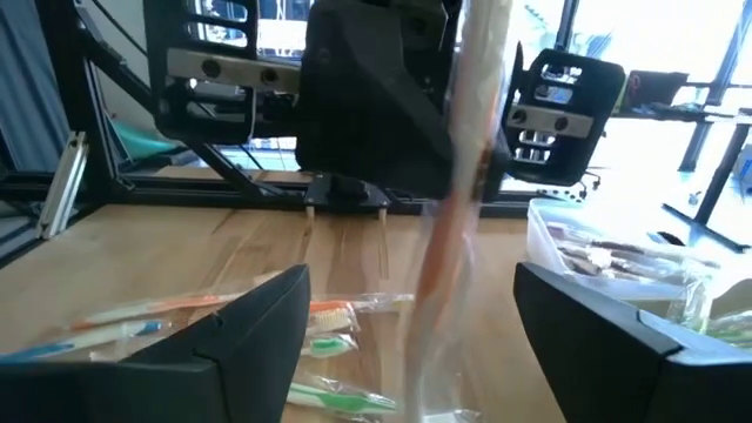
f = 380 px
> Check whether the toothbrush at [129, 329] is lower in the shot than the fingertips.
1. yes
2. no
1
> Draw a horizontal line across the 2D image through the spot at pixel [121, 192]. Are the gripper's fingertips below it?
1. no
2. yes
2
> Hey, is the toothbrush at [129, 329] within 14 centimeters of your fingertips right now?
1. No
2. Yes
1
